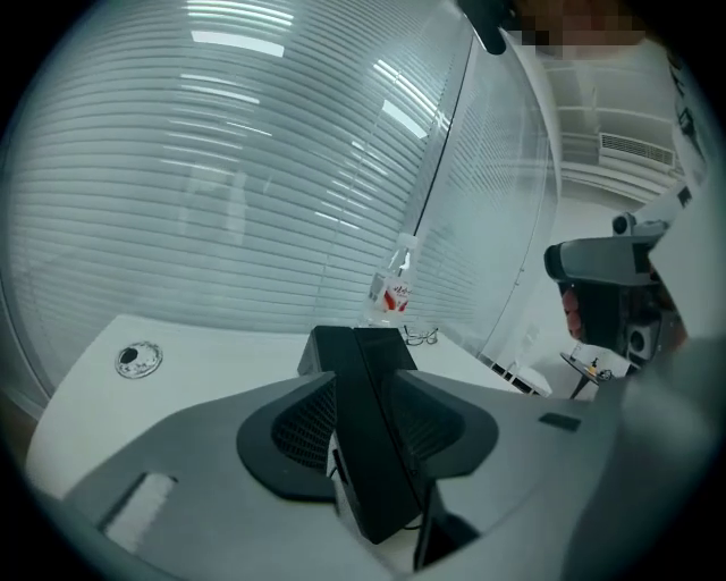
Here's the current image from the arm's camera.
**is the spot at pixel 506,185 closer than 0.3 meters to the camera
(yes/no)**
no

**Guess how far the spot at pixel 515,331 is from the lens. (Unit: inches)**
44.1 inches

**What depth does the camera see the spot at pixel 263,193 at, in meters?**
0.219 meters

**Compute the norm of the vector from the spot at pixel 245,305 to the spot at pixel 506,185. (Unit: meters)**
0.935 meters

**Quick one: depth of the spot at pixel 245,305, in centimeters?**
27.0 centimeters

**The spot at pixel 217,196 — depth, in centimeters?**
18.5 centimeters

